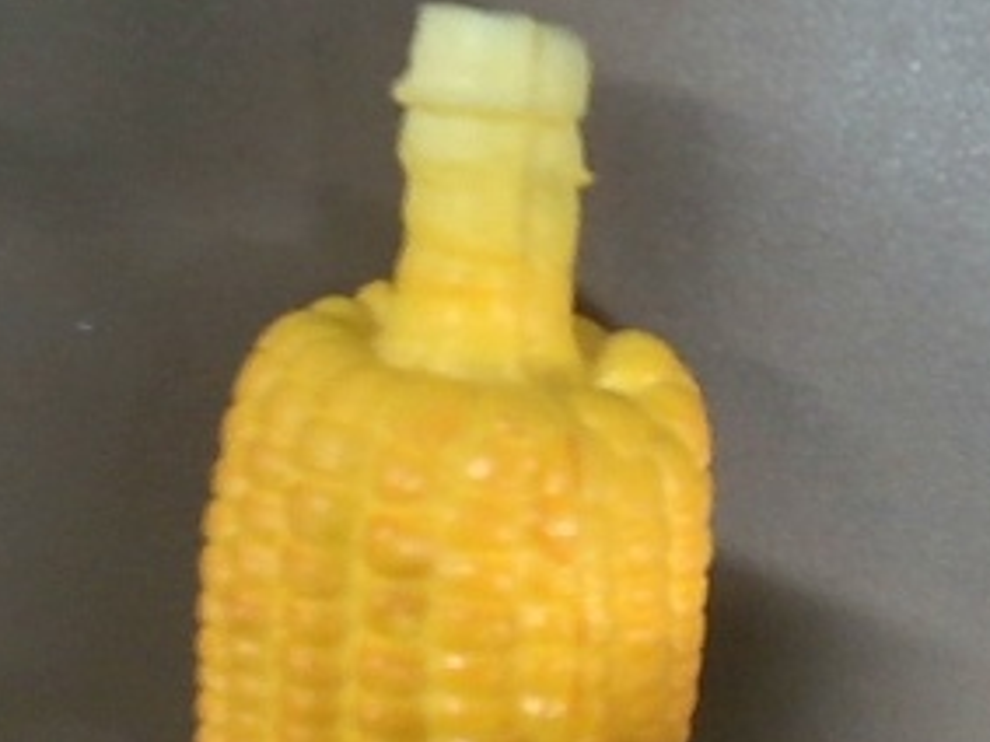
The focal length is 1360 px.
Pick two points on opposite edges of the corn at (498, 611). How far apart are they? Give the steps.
Physical span ≈ 5.1 cm
Endpoints: (197, 601), (704, 619)
Span in pixels = √((704 - 197)² + (619 - 601)²) = 507 px
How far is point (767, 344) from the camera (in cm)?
15.3
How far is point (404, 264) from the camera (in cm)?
13.0
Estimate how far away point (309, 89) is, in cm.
14.8
